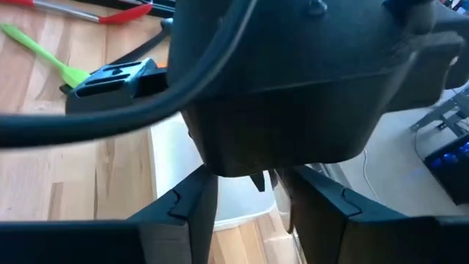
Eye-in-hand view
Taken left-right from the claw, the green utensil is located 9.9 inches to the left.
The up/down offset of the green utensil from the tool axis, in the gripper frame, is 0.3 inches up.
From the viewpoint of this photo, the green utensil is 14.1 inches away.
